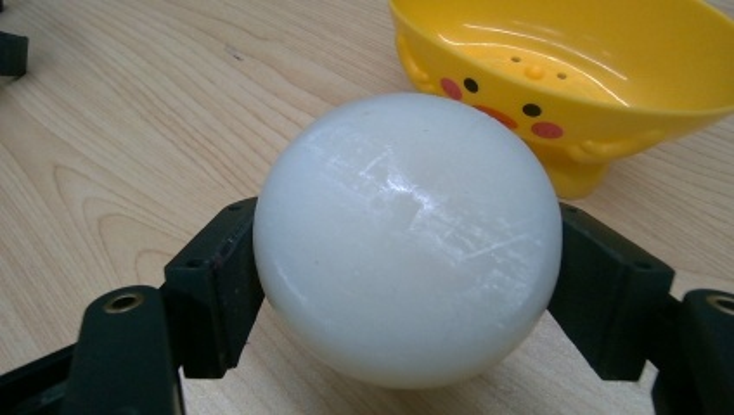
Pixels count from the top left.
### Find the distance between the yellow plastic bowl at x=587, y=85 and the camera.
15.4 cm

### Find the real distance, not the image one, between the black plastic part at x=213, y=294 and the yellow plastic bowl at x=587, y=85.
15.9 cm

